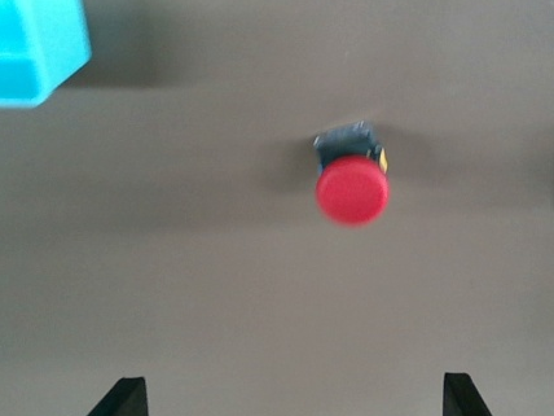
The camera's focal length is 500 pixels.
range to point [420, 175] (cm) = 33
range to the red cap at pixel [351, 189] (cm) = 25
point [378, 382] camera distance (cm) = 41
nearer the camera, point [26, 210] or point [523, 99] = point [523, 99]
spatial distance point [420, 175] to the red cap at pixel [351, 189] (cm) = 9
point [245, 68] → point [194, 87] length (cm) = 3
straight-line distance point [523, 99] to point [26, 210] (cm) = 34
